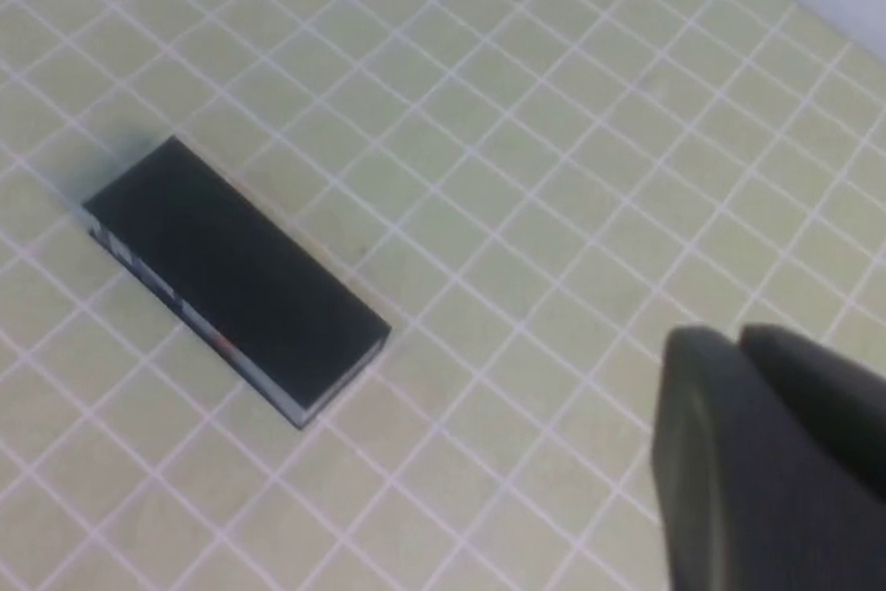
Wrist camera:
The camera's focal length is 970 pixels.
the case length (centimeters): 17
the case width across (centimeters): 7
